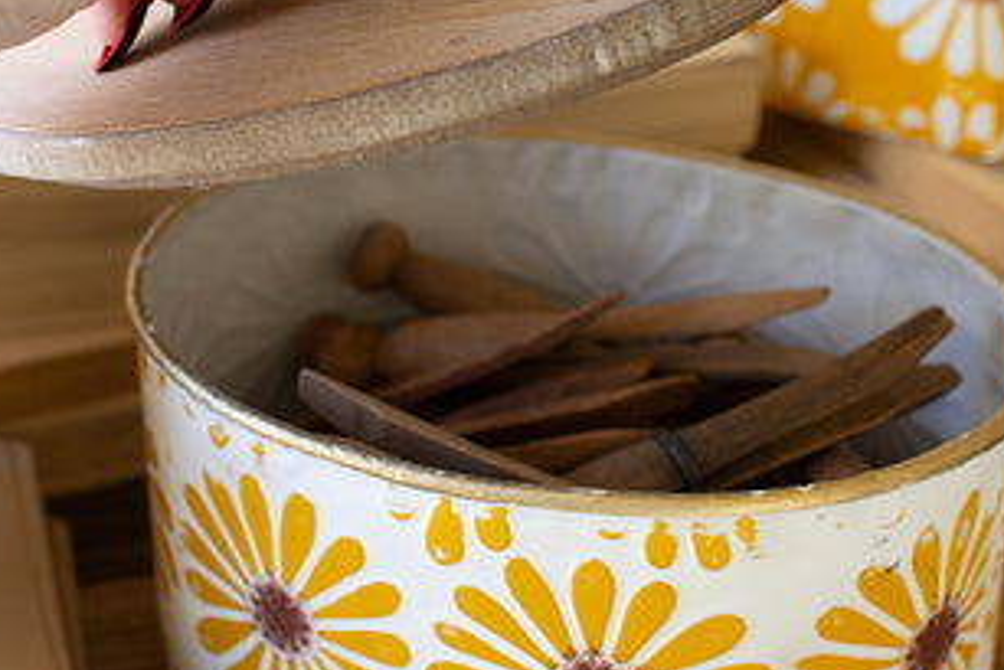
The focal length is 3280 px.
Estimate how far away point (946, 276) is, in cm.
67.3
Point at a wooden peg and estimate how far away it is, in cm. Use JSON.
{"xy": [773, 419], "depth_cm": 64.1}
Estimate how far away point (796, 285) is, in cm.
70.8
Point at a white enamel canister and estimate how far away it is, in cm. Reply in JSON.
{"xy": [577, 589], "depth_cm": 57.8}
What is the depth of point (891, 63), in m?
0.759
